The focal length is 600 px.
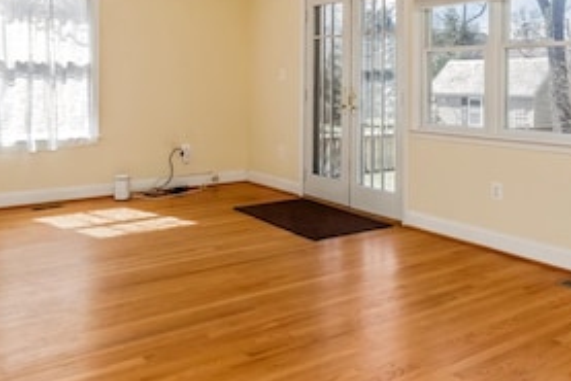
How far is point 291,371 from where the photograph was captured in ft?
8.51

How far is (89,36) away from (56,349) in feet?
12.5

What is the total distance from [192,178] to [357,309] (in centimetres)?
383

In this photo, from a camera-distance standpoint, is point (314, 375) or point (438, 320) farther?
point (438, 320)

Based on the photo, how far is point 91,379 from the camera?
2.58 meters

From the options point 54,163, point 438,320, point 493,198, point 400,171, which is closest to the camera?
point 438,320

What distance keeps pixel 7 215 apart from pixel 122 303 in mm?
2618

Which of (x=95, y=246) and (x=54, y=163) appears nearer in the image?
(x=95, y=246)

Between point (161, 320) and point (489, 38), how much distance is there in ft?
9.42

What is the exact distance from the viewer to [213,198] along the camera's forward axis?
241 inches

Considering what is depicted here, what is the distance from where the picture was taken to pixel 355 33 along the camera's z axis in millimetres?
5307

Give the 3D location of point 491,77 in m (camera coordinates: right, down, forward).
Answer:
(1.50, -0.82, 4.13)

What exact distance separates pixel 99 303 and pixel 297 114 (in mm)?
3313

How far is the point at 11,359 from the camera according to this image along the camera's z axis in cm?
278

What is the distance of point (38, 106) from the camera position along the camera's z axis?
5.73m

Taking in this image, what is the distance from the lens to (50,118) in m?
5.79

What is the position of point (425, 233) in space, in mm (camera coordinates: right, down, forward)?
(1108, 319, 4692)

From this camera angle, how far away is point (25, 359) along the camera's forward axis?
9.12ft

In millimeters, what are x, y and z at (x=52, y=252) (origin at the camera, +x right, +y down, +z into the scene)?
(-1567, 386, 4352)

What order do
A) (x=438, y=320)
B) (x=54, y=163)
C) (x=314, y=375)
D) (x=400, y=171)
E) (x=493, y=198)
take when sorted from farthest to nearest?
(x=54, y=163)
(x=400, y=171)
(x=493, y=198)
(x=438, y=320)
(x=314, y=375)

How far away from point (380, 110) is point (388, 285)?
2.07 metres

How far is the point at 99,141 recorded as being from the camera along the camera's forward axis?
20.1 ft

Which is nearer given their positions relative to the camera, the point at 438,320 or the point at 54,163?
the point at 438,320
